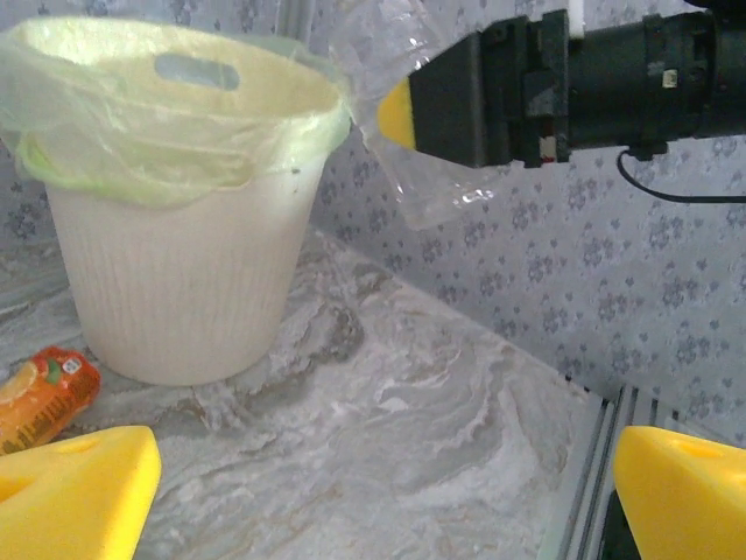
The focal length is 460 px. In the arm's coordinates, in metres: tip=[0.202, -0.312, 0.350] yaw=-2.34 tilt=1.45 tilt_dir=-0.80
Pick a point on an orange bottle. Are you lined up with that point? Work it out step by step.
Orange bottle: at (55, 384)
Spot straight below the gripper: below the picture
Error right in the picture ≈ -0.219 m
Error up in the picture ≈ 0.212 m
Picture right, in the arm's axes = (cos(yaw), sin(yaw)) = (cos(-2.34), sin(-2.34)) = (-0.696, -0.718)
Picture up, in the arm's axes = (-sin(yaw), cos(yaw)) = (0.718, -0.696)
Move = error right × picture right + error up × picture up = -0.219 × (-0.696, -0.718) + 0.212 × (0.718, -0.696) = (0.305, 0.010) m
Goal = tip + move = (0.202, -0.312) + (0.305, 0.010) = (0.507, -0.302) m
Distance to move = √(0.305² + 0.010²) = 0.305 m
Lined up (within 0.02 m)? 0.305 ≥ 0.02, so no
